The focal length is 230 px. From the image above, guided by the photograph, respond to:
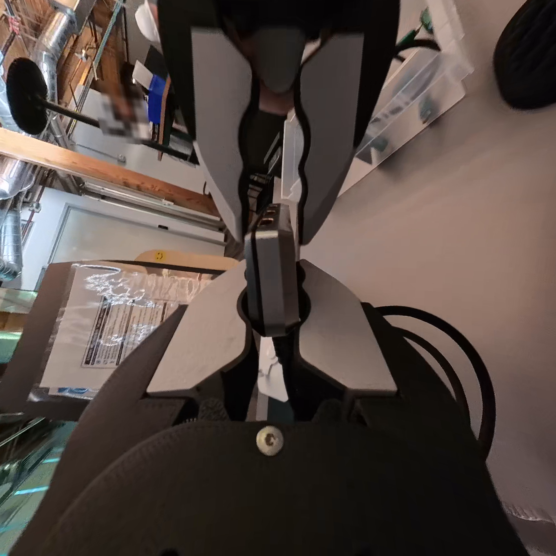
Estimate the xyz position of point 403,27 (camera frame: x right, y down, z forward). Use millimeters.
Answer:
(216, -431, 401)

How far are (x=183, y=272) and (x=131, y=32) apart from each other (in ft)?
24.12

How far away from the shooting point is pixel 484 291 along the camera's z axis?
23.1 cm

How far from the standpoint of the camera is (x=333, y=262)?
446 millimetres

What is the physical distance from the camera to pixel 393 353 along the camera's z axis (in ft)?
0.24

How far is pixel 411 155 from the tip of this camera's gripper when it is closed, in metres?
0.32

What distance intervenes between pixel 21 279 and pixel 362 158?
4.26m

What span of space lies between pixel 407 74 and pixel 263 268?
32.0 centimetres

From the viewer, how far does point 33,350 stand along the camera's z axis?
438 mm

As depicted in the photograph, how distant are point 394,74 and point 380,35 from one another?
0.22 meters

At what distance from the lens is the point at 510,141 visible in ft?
0.77

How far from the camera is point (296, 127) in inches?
21.03

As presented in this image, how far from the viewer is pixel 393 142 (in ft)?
1.14

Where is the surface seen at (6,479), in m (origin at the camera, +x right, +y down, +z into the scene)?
(-4.473, 3.322, 3.847)

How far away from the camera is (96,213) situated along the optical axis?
3626mm

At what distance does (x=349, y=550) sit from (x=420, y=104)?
1.307 ft

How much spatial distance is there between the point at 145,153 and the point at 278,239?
5893 mm

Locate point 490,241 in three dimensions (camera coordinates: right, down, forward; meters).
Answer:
(0.214, -0.037, 0.235)

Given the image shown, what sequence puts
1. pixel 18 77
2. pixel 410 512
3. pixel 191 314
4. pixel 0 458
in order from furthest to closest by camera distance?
pixel 0 458
pixel 18 77
pixel 191 314
pixel 410 512

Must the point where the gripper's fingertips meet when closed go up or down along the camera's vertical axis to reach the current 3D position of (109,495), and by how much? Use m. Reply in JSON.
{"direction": "down", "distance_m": 0.047}

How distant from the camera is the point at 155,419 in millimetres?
56

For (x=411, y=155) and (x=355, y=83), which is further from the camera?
(x=411, y=155)

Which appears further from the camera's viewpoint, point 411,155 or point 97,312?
point 97,312

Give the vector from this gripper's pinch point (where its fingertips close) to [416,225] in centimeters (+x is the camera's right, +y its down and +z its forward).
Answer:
(18.4, -6.2, 16.5)

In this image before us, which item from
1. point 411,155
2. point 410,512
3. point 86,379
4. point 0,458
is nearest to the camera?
point 410,512

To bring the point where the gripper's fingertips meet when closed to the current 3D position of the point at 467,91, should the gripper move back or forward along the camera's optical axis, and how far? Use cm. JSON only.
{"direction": "forward", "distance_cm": 13.9}

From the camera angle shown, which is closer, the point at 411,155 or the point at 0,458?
the point at 411,155
